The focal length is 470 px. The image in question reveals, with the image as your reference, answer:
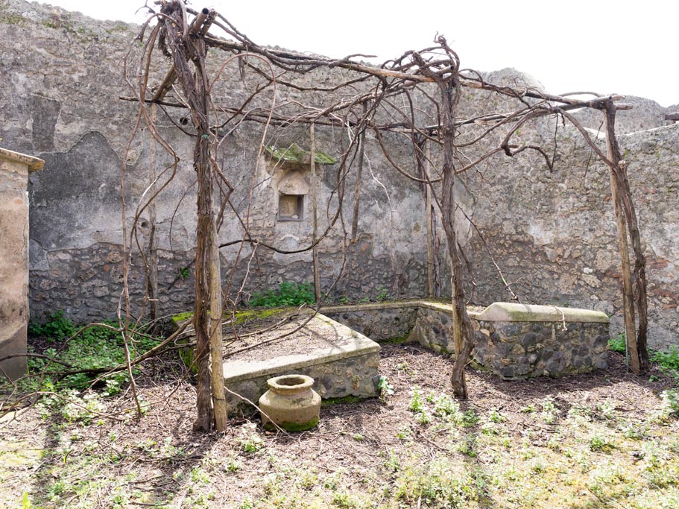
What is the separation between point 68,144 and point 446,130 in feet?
14.9

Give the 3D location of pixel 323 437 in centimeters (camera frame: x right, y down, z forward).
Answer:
(-12, 139, 356)

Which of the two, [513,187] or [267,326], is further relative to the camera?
[513,187]

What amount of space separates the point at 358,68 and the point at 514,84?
401 cm

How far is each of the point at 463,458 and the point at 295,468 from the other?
119cm

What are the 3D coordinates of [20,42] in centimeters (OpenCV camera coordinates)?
(-378, -251, 553)

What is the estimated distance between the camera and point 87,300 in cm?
587

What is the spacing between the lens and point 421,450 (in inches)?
134

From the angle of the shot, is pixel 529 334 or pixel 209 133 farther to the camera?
pixel 529 334

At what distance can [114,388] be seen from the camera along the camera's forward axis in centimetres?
409

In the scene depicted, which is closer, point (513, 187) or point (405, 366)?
point (405, 366)

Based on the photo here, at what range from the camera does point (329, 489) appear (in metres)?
2.82

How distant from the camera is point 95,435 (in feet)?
10.9

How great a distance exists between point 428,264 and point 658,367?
3347 mm

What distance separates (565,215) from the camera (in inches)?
252

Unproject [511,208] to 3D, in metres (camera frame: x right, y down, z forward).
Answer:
(2.56, -0.69, 7.02)

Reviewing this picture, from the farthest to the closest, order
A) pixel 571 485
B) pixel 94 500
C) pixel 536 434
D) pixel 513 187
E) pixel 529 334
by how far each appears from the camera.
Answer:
pixel 513 187 → pixel 529 334 → pixel 536 434 → pixel 571 485 → pixel 94 500

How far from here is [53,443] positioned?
3147 mm

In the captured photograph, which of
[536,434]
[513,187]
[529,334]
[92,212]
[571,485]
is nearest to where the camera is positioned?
[571,485]

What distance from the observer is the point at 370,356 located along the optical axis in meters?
4.40

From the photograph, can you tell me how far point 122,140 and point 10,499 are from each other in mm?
4626

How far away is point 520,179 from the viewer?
690cm

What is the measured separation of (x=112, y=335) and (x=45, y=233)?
1.46m
